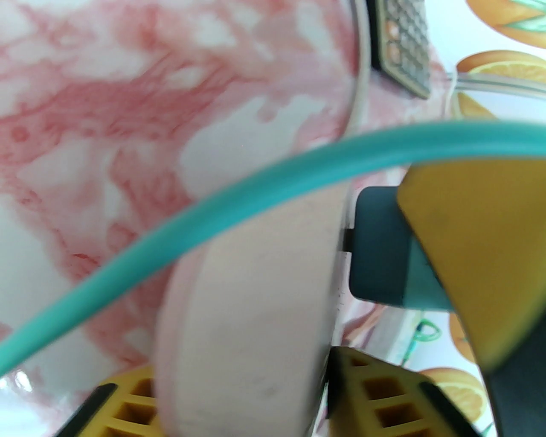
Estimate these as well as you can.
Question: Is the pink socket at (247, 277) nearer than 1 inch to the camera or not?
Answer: nope

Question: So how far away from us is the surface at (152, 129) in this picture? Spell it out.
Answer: three inches

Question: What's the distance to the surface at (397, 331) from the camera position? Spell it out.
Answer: nine inches

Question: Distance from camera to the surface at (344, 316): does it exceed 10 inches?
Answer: nope

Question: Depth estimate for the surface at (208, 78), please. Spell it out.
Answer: three inches

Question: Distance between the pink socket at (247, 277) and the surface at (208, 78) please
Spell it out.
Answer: three inches

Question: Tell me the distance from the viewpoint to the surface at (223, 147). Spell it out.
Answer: four inches

